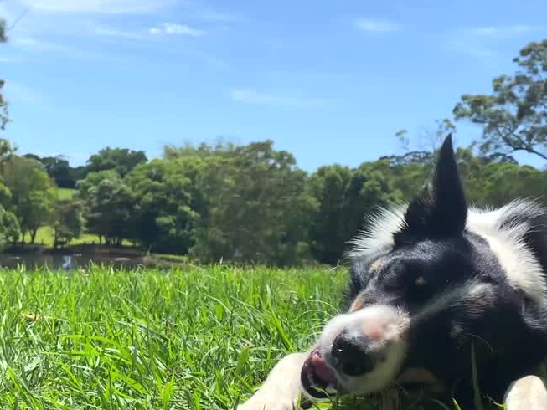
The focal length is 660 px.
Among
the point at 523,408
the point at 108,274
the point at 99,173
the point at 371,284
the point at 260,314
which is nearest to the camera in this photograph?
the point at 523,408

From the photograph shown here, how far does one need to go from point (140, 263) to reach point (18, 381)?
504 centimetres

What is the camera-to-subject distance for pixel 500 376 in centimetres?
228

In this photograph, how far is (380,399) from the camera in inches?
88.5

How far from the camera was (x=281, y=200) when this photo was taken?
4803cm

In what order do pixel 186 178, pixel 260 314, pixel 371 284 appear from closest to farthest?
pixel 371 284 < pixel 260 314 < pixel 186 178

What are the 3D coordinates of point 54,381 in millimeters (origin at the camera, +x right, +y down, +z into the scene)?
(-829, 667, 2489)

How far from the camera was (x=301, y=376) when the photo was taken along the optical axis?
228 centimetres

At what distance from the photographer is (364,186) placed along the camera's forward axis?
50.5 m

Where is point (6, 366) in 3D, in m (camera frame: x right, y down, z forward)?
(-1.03, 0.62, 2.53)

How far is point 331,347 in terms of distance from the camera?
2.12 meters

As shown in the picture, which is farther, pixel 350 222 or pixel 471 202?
pixel 350 222

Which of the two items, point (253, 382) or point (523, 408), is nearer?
point (523, 408)

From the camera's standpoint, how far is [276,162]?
1911 inches

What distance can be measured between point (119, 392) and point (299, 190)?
46.9m

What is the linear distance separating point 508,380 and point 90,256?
7.97 m

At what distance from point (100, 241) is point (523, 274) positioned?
6420 centimetres

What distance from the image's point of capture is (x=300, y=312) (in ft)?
11.7

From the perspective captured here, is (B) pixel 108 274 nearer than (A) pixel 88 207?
Yes

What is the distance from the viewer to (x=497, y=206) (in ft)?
13.2

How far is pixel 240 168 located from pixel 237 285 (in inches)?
1717

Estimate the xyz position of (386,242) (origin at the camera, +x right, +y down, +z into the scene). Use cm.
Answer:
(53, 18, 311)

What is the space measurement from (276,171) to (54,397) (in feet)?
151
